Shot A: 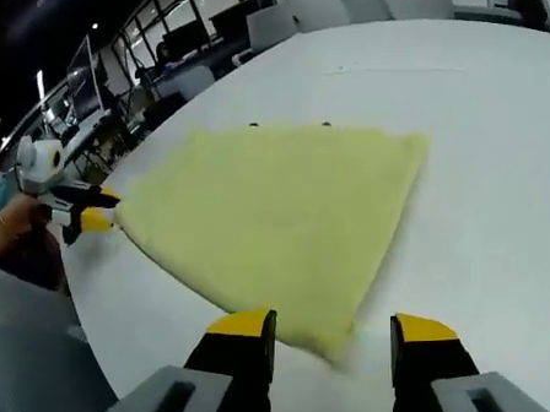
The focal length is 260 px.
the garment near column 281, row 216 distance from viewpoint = 225mm
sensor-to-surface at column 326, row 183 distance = 231mm
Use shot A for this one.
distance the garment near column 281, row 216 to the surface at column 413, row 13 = 2616mm
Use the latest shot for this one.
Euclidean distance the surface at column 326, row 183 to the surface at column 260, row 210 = 66mm
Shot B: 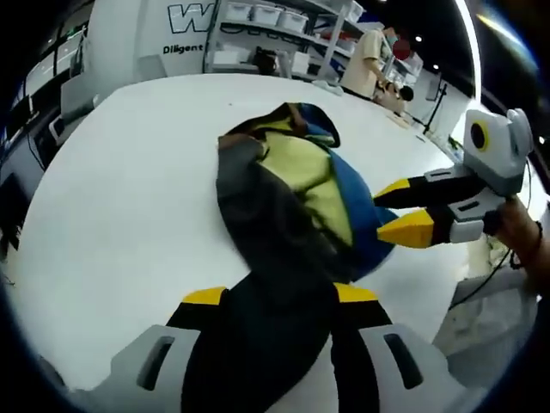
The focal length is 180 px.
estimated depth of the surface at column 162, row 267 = 126mm
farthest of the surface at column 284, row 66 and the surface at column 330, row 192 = The surface at column 284, row 66
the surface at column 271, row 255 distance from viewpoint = 152mm
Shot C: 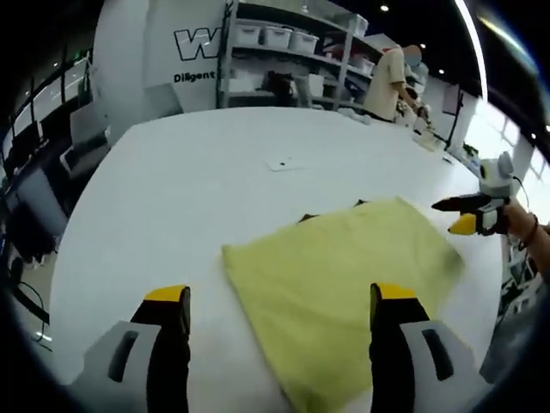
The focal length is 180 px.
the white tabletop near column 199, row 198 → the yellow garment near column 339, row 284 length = 232mm
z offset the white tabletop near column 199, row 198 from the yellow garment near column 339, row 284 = 86mm
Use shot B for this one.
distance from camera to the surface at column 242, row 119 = 343mm
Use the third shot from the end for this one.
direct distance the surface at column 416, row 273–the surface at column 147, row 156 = 552mm
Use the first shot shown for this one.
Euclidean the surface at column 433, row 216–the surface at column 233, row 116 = 387mm
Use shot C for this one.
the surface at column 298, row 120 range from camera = 686mm
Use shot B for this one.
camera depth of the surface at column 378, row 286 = 160mm
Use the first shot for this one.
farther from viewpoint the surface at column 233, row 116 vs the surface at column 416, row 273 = The surface at column 233, row 116
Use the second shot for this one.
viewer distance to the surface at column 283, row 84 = 745mm
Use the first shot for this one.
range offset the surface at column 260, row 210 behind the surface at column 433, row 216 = 80mm
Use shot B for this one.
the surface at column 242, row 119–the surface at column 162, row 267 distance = 318mm
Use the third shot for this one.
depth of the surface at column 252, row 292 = 162mm
